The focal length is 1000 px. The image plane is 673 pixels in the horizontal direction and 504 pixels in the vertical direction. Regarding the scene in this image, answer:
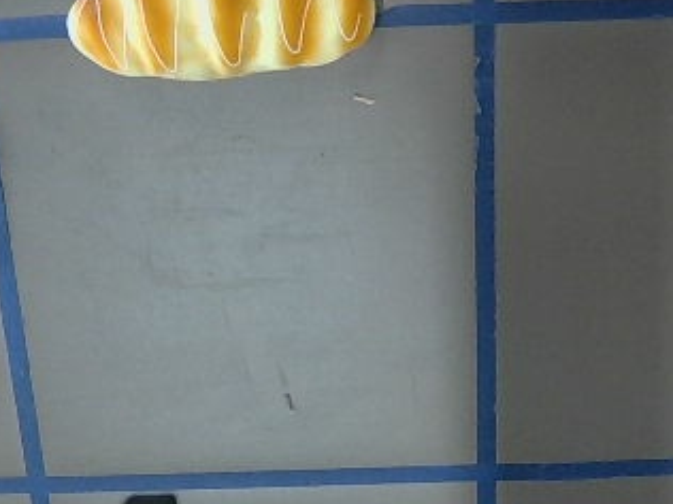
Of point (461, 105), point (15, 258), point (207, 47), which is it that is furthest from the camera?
point (15, 258)

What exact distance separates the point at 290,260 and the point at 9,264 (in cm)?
14.2

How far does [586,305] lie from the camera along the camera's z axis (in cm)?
50.0

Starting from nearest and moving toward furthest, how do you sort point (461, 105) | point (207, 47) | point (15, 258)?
point (207, 47) < point (461, 105) < point (15, 258)

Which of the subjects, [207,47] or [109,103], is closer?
[207,47]

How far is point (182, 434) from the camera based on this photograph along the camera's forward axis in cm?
53.6

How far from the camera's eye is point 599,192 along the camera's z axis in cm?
48.4

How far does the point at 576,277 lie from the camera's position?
19.56 inches

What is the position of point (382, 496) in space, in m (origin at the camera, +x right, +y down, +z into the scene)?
(0.025, 0.133, 0.538)

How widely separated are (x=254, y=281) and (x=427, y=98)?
12.7 cm

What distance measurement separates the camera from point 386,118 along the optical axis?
48.1 cm

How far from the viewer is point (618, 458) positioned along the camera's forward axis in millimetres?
523

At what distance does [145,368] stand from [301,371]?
0.266 ft

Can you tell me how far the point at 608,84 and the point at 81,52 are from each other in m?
0.250

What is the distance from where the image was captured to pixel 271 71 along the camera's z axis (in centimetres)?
47.9

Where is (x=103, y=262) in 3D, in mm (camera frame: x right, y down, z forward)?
(-117, 5, 512)

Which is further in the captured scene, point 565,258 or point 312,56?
point 565,258

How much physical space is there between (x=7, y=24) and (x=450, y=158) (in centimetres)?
21.8

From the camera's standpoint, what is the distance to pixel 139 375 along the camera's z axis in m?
0.528

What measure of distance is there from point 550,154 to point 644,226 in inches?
2.38

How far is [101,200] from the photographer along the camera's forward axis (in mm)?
503

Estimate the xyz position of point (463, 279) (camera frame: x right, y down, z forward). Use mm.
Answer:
(64, 14, 501)

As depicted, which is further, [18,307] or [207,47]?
[18,307]
